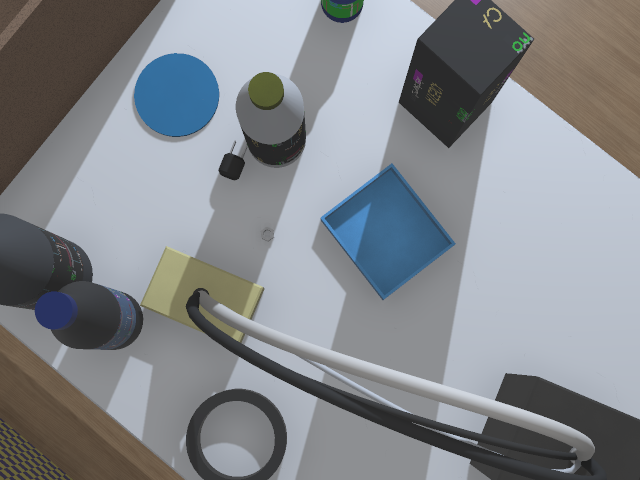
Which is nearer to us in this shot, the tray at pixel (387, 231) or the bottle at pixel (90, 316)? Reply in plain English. It's the bottle.
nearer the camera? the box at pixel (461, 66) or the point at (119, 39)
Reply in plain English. The box at pixel (461, 66) is in front.
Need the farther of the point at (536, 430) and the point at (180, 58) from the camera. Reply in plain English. The point at (180, 58) is the farther one.
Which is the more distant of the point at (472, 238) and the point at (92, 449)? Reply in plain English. That would be the point at (92, 449).
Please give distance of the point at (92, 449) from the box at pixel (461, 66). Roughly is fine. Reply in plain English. Just about 104 cm.
